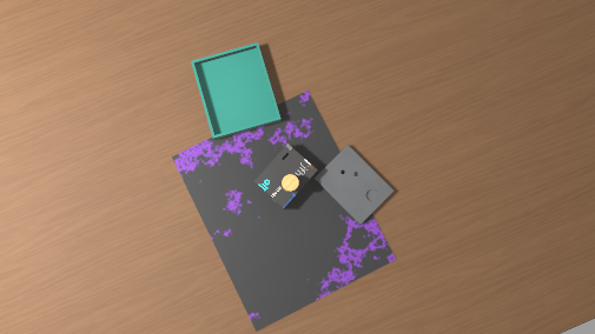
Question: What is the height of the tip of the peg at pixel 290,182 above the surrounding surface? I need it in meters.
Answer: 0.024 meters.

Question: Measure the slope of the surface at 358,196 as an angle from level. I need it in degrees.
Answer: 0 degrees.

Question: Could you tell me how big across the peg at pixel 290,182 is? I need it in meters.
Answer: 0.029 meters.

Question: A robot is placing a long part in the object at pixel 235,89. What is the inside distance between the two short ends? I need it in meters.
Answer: 0.140 meters.

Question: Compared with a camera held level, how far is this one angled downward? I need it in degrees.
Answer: 83 degrees.

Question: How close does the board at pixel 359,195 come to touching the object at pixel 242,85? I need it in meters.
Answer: 0.118 meters.

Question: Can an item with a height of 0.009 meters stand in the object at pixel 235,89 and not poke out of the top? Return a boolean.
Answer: True

